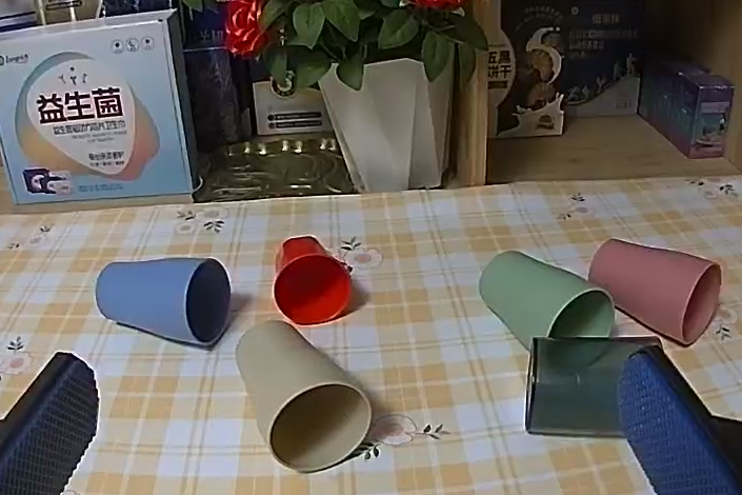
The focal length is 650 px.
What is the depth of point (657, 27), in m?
1.014
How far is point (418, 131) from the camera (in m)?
0.743
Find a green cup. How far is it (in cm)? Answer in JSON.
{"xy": [536, 297], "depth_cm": 46.6}
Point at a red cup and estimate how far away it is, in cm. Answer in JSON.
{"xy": [314, 283], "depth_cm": 55.9}
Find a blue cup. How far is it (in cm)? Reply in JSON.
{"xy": [174, 297], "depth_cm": 48.5}
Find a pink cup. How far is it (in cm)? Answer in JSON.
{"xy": [664, 288], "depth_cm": 46.8}
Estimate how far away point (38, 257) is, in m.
0.651
